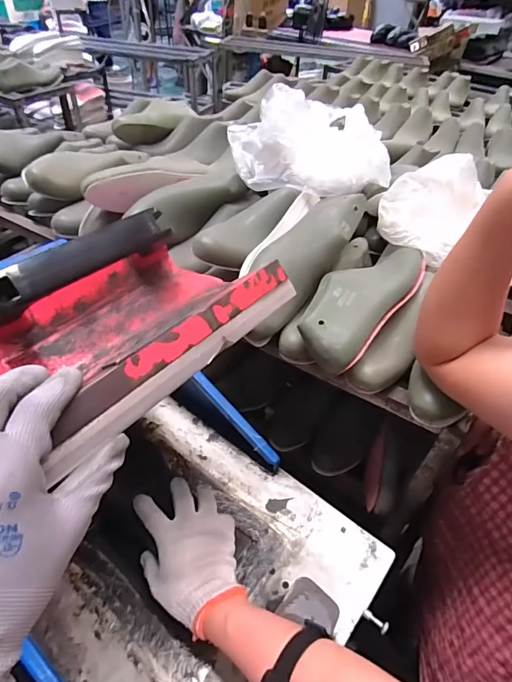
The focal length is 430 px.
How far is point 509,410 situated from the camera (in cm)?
42.7

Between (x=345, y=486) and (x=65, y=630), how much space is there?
18.35 inches

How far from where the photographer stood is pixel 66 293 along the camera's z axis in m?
0.325

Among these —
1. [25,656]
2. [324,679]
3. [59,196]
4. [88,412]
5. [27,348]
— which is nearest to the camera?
[88,412]

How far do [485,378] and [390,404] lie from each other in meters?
0.153

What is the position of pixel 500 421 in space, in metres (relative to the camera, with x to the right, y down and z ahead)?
(0.253, 0.083, 0.440)

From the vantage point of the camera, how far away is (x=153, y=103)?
1.055 m

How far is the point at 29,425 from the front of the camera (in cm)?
22.5

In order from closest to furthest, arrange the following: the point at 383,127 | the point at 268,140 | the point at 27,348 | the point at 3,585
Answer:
the point at 3,585 < the point at 27,348 < the point at 268,140 < the point at 383,127

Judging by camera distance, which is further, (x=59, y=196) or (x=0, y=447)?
(x=59, y=196)

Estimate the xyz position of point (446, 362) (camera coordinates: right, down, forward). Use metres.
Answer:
(0.216, 0.025, 0.482)

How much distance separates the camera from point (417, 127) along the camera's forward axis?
4.295 ft

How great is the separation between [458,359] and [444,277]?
9.4 cm

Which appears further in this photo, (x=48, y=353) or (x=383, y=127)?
(x=383, y=127)

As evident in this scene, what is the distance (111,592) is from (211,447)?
0.251 m

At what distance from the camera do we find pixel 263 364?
2.741 ft

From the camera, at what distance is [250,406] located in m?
0.810

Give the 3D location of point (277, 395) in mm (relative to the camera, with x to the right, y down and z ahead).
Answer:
(41, 105, 820)

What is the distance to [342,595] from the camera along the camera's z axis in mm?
570

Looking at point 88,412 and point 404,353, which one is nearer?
point 88,412

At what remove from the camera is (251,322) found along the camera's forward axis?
1.176ft

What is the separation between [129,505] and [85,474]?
374 mm

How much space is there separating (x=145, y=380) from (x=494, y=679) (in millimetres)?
663
